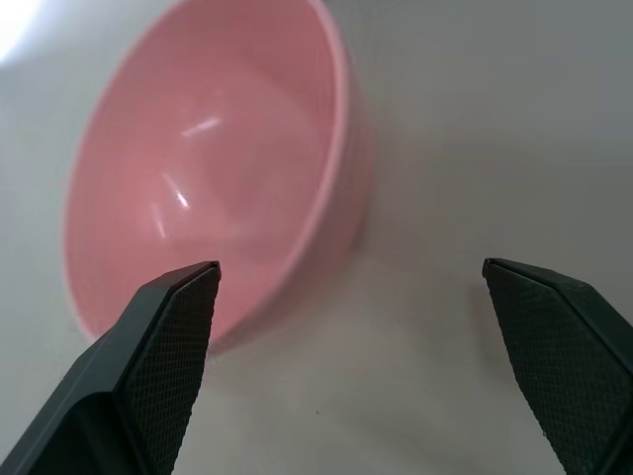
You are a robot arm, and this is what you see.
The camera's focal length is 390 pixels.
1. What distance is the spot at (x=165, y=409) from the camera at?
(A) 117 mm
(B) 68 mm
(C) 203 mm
B
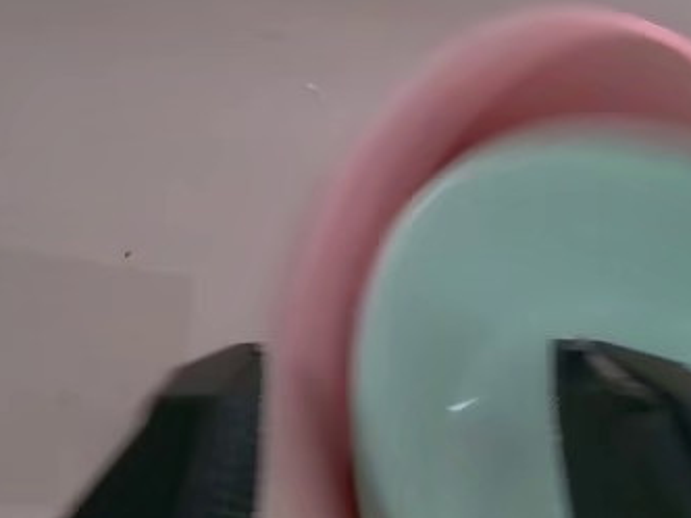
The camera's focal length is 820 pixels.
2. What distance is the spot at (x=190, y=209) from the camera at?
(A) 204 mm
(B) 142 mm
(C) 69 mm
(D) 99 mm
A
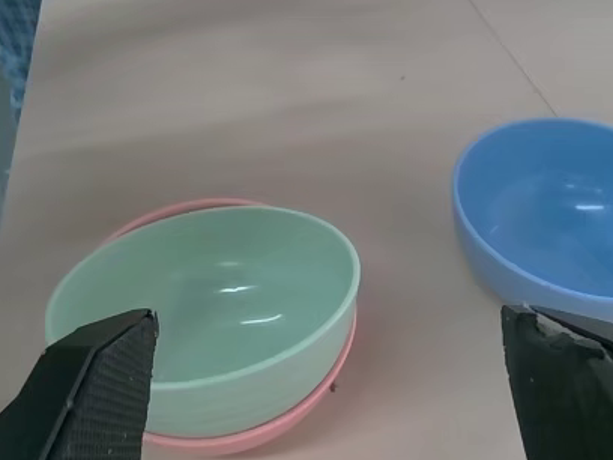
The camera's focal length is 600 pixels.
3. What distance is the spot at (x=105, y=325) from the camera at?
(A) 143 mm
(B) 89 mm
B
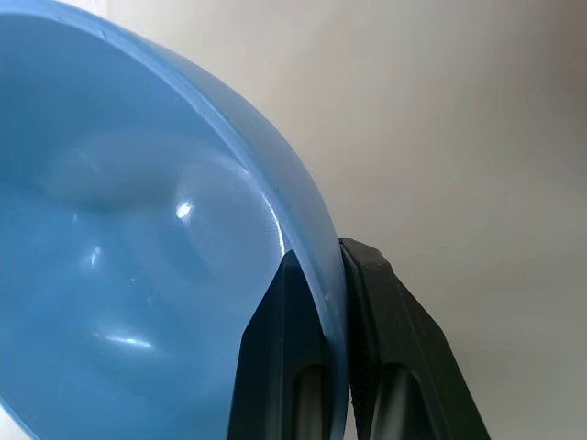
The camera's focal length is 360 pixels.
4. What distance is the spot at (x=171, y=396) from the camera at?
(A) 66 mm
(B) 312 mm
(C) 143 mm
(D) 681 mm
C
